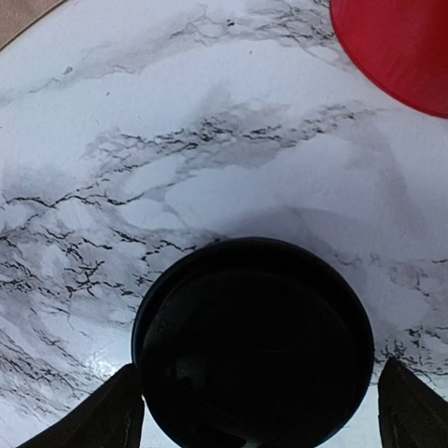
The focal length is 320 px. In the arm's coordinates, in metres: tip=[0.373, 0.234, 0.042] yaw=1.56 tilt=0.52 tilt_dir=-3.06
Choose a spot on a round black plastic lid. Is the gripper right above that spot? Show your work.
Round black plastic lid: at (253, 338)
Where the gripper would land: (260, 384)
Offset right in the picture ≈ -0.002 m
Offset up in the picture ≈ 0.017 m
Picture right, in the arm's axes = (cos(yaw), sin(yaw)) = (cos(1.56), sin(1.56)) = (0.011, 1.000)
Picture up, in the arm's axes = (-sin(yaw), cos(yaw)) = (-1.000, 0.011)
Move = offset right × picture right + offset up × picture up = -0.002 × (0.011, 1.000) + 0.017 × (-1.000, 0.011) = (-0.017, -0.002) m
Target = tip + move = (0.373, 0.234) + (-0.017, -0.002) = (0.356, 0.232) m
Length of the move = √((-0.017)² + (-0.002)²) = 0.017 m
Lined up (within 0.02 m)? 0.017 < 0.02, so yes
